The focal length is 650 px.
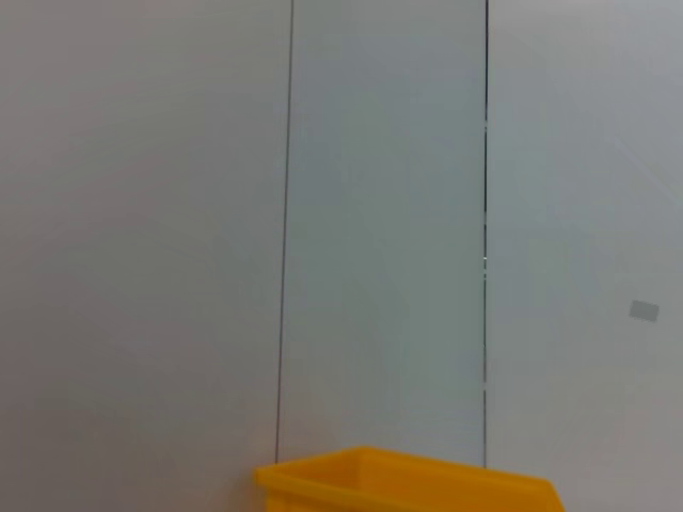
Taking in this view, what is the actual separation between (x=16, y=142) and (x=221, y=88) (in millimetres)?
184

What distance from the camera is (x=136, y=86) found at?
1.569 ft

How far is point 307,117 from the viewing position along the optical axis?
627 millimetres

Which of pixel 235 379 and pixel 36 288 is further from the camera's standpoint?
pixel 235 379

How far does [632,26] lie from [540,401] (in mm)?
486

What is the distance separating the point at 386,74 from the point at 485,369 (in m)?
0.41

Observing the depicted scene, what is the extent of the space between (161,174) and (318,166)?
0.615ft

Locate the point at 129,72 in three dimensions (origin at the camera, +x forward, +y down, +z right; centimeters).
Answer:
(47.5, -13.6, -14.8)

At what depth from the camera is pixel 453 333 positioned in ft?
2.69

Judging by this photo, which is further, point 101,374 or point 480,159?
point 480,159

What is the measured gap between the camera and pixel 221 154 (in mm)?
538

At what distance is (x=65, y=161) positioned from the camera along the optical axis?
0.43 meters

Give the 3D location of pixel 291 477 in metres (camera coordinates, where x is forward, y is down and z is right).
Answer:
(0.531, 0.178, -0.035)

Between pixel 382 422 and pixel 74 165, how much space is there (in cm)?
41.3

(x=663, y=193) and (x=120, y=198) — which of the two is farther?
(x=663, y=193)

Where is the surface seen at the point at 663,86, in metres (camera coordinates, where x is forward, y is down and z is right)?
(0.792, -0.208, 0.397)

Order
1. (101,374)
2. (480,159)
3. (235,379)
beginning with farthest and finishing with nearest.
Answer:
(480,159), (235,379), (101,374)

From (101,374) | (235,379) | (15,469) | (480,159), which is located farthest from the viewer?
(480,159)

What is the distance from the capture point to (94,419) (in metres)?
0.43

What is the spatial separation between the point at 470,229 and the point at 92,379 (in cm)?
57.1

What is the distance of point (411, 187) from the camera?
30.15 inches

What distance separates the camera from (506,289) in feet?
2.87

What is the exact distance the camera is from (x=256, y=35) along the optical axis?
22.80 inches
